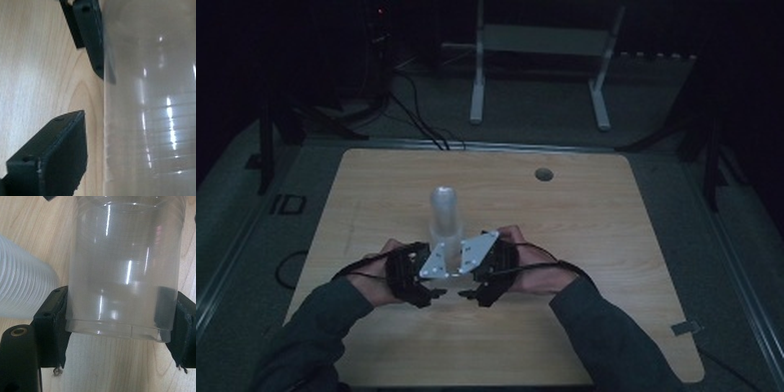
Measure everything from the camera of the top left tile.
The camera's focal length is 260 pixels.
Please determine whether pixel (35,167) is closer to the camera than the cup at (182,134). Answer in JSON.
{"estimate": true}

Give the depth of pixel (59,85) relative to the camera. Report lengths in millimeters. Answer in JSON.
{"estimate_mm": 212}

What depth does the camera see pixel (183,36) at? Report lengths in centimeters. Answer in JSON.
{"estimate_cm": 11.5}

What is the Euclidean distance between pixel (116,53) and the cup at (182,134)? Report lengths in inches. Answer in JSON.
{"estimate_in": 1.9}

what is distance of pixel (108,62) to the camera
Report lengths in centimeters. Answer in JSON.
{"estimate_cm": 12.2}

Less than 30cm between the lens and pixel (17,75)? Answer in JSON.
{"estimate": true}

